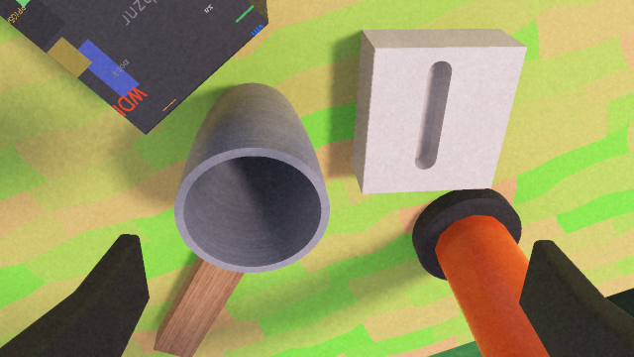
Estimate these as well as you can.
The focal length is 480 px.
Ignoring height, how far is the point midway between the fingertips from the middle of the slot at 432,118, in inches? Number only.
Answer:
3.9
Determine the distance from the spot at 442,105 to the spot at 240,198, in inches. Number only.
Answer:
5.8
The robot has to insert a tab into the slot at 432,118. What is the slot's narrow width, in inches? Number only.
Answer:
0.6
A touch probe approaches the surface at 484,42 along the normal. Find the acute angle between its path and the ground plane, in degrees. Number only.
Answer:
1
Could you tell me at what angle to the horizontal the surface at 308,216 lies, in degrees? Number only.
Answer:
89
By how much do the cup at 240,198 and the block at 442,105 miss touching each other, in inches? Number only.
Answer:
1.5
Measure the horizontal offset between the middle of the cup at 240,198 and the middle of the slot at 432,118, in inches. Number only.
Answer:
4.7
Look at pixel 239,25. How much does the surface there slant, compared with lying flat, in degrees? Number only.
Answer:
0
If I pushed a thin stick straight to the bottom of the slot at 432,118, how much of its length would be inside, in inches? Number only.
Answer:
0.6
